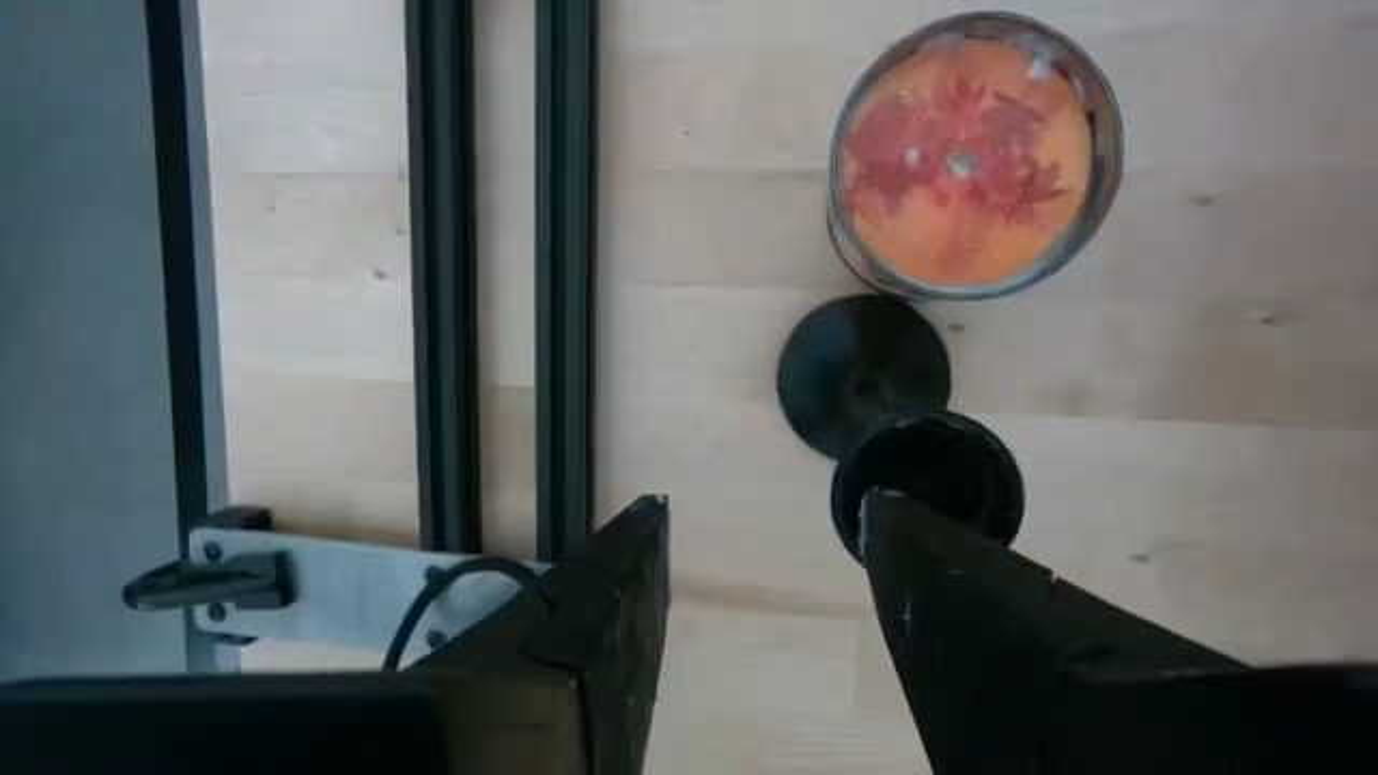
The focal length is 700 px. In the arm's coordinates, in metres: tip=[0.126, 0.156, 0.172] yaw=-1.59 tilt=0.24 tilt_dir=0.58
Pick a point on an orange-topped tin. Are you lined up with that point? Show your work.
Orange-topped tin: pixel (974, 171)
Where the gripper would land: (782, 375)
Offset right in the picture: about 0.057 m
Offset up in the picture: about 0.070 m
Picture right, in the arm's axes = (cos(yaw), sin(yaw)) = (cos(-1.59), sin(-1.59)) = (-0.019, -1.000)
Picture up, in the arm's axes = (-sin(yaw), cos(yaw)) = (1.000, -0.019)
Move = offset right * picture right + offset up * picture up = 0.057 * (-0.019, -1.000) + 0.070 * (1.000, -0.019) = (0.069, -0.058) m
Goal = tip + move = (0.126, 0.156) + (0.069, -0.058) = (0.195, 0.098) m
Distance to move = sqrt(0.069^2 + (-0.058)^2) = 0.090 m
Lined up (within 0.02 m)? 0.090 >= 0.02, so no
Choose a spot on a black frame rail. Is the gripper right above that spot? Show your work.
Black frame rail: pixel (453, 431)
Where the gripper would land: (782, 375)
Offset right in the picture: about -0.140 m
Offset up in the picture: about -0.026 m
Picture right, in the arm's axes = (cos(yaw), sin(yaw)) = (cos(-1.59), sin(-1.59)) = (-0.019, -1.000)
Picture up, in the arm's axes = (-sin(yaw), cos(yaw)) = (1.000, -0.019)
Move = offset right * picture right + offset up * picture up = -0.140 * (-0.019, -1.000) + (-0.026) * (1.000, -0.019) = (-0.023, 0.140) m
Goal = tip + move = (0.126, 0.156) + (-0.023, 0.140) = (0.103, 0.296) m
Distance to move = sqrt((-0.023)^2 + 0.140^2) = 0.142 m
Lined up (within 0.02 m)? 0.142 >= 0.02, so no
